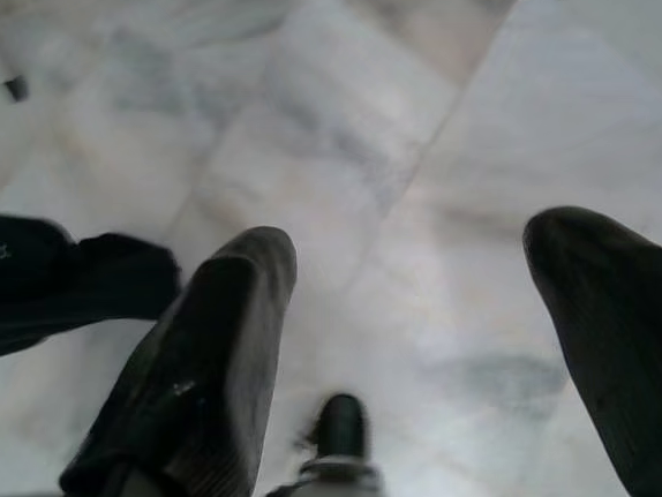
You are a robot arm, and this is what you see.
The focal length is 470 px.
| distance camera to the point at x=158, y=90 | 79 cm. |
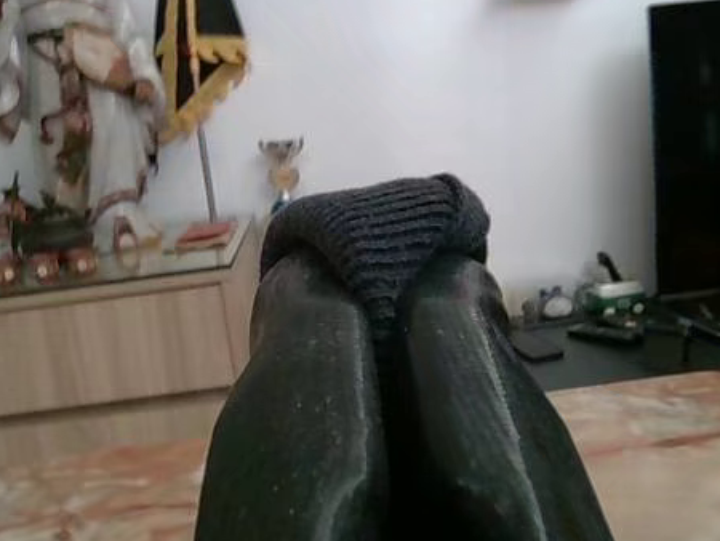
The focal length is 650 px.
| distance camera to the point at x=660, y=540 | 54 cm. |
